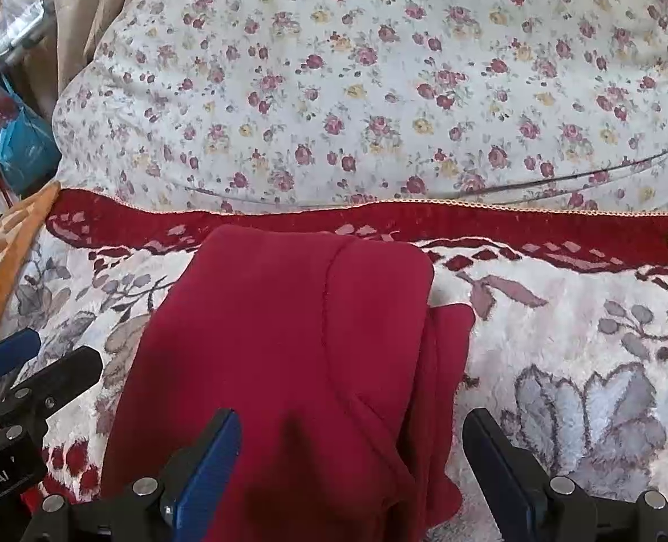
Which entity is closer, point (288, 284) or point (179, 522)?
point (179, 522)

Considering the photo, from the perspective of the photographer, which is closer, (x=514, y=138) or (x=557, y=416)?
(x=557, y=416)

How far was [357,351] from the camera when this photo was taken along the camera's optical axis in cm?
16.1

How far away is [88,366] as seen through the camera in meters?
0.125

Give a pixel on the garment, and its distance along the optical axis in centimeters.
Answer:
(287,374), 16.0 centimeters

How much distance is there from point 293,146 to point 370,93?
13.0 centimetres

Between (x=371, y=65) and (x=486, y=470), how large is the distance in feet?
1.594

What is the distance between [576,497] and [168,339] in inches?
8.18

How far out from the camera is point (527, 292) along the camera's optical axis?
27.0 centimetres

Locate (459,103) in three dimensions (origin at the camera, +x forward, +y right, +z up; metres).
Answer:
(0.400, 0.158, 0.223)

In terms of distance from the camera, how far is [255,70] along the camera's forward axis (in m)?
0.478

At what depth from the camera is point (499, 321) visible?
0.245m

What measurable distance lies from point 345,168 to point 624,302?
369mm

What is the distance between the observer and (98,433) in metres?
0.217

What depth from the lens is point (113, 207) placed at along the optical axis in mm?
563

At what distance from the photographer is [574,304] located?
0.817 ft

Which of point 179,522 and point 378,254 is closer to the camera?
point 179,522

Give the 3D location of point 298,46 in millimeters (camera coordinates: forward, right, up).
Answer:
(439, -54, 333)
